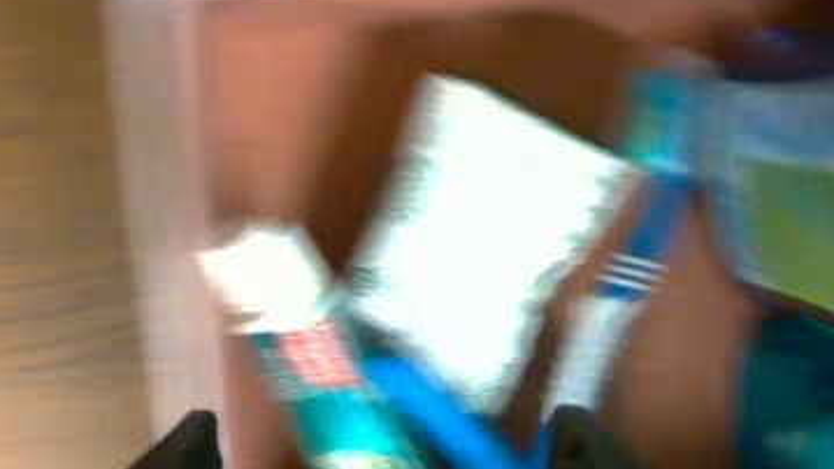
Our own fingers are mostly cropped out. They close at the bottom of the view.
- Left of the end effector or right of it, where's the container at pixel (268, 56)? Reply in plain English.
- The container is positioned to the gripper's left.
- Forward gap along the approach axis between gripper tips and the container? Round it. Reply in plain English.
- For the fingertips to be even with the container, the arm must advance 6 inches.
